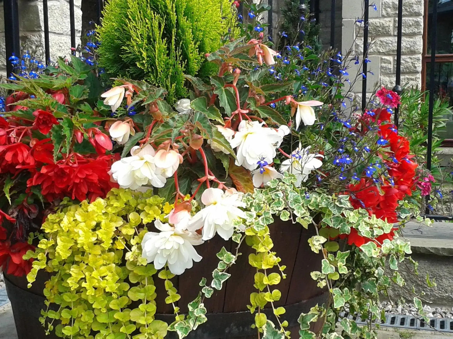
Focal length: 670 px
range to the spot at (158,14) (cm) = 127.8
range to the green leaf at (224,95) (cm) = 116.7
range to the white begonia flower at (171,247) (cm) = 101.8
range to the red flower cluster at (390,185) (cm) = 125.1
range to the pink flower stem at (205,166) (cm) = 108.3
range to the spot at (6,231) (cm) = 122.2
